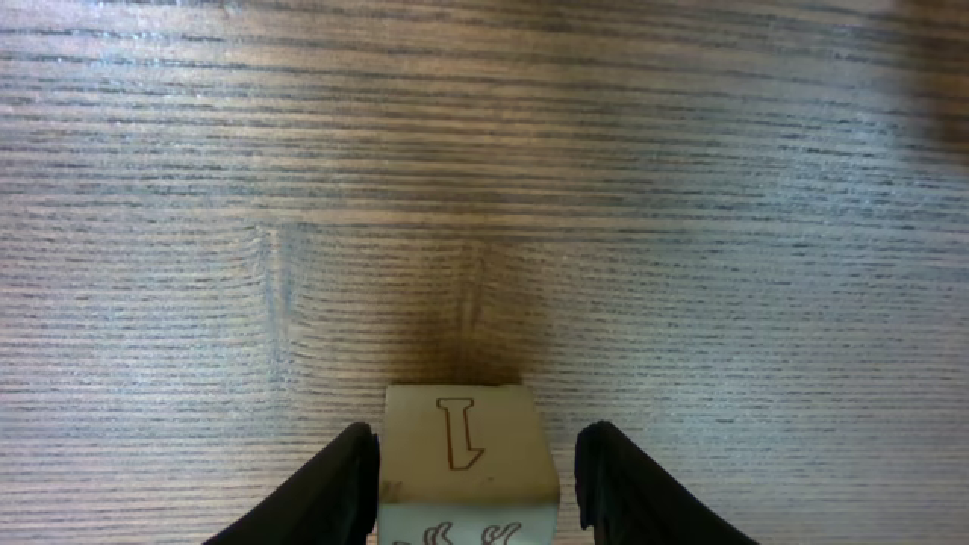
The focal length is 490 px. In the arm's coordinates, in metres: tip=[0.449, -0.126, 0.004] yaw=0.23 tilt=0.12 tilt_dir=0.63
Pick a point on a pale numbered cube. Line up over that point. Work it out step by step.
Pale numbered cube: at (470, 477)
Going straight down, the gripper lands at: (482, 447)
Gap right in the picture ≈ -0.003 m
Gap up in the picture ≈ 0.004 m
Picture right, in the arm's axes = (cos(yaw), sin(yaw)) = (cos(0.23), sin(0.23)) = (0.974, 0.228)
Picture up, in the arm's axes = (-sin(yaw), cos(yaw)) = (-0.228, 0.974)
Move = gap right × picture right + gap up × picture up = -0.003 × (0.974, 0.228) + 0.004 × (-0.228, 0.974) = (-0.004, 0.003) m
Target = tip + move = (0.449, -0.126) + (-0.004, 0.003) = (0.445, -0.123) m
Length of the move = √((-0.004)² + 0.003²) = 0.005 m
Already lined up (within 0.02 m)? 0.005 < 0.02, so yes
